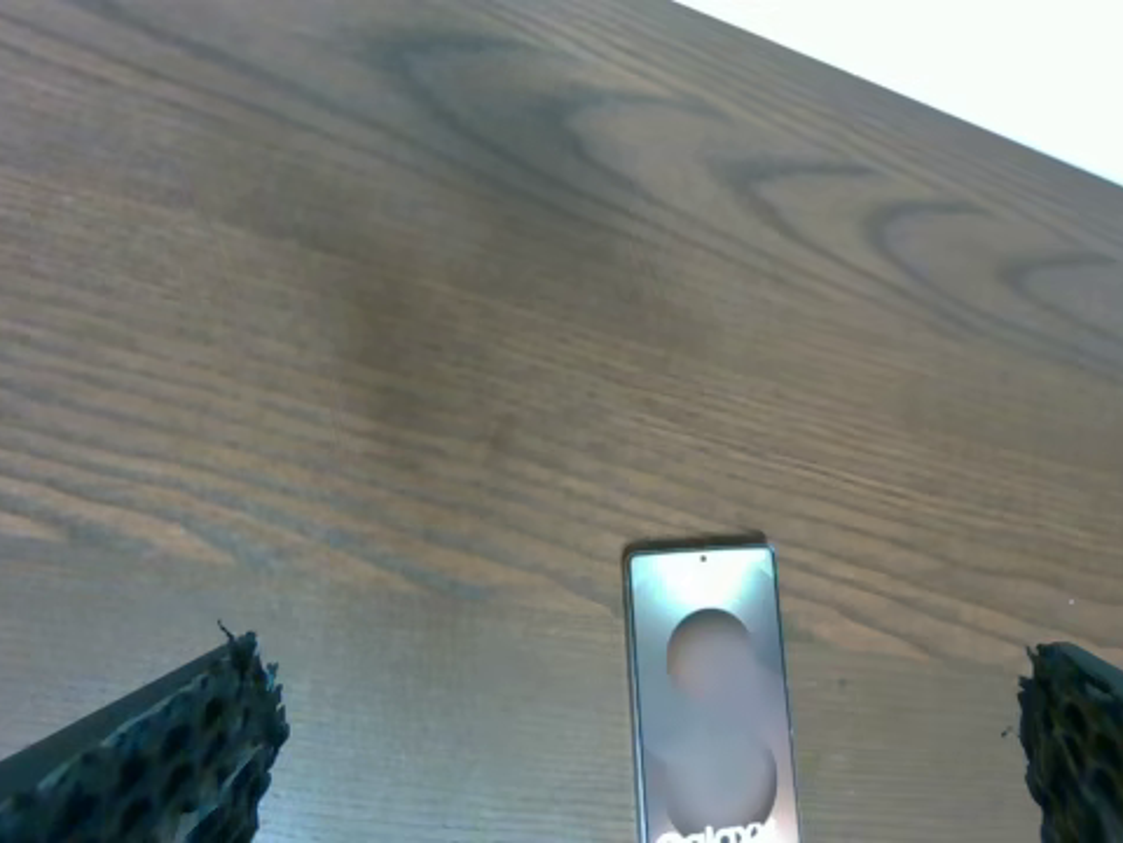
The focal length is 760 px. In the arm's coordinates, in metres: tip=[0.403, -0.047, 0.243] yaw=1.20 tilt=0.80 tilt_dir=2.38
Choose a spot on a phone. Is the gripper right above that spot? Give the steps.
Phone: pixel (710, 701)
Spot straight below the gripper: (414, 644)
Gap right in the image ≈ 0.134 m
Gap up in the image ≈ -0.024 m
Image right, in the arm's axes = (cos(yaw), sin(yaw)) = (cos(1.20), sin(1.20)) = (0.362, 0.932)
Image up, in the arm's axes = (-sin(yaw), cos(yaw)) = (-0.932, 0.362)
Move = gap right × image right + gap up × image up = 0.134 × (0.362, 0.932) + (-0.024) × (-0.932, 0.362) = (0.071, 0.116) m
Goal = tip + move = (0.403, -0.047) + (0.071, 0.116) = (0.474, 0.069) m
Distance to move = √(0.071² + 0.116²) = 0.136 m
Lined up (within 0.02 m)? 0.136 ≥ 0.02, so no
